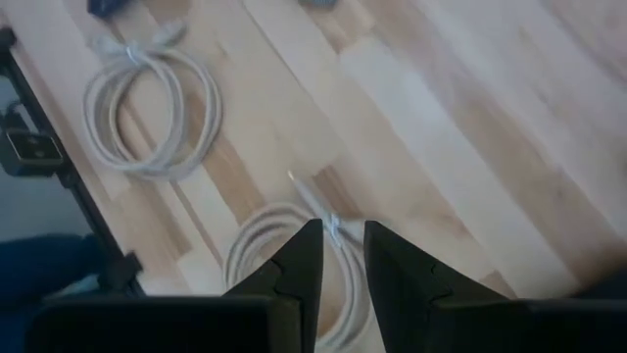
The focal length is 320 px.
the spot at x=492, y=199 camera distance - 268 mm
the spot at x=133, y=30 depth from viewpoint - 356 mm
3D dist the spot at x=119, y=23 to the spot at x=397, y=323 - 430 mm
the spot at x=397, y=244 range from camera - 84 mm
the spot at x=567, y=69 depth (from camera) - 254 mm
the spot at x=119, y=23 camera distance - 361 mm
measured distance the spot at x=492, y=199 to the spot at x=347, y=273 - 142 mm
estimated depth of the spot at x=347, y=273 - 298 mm
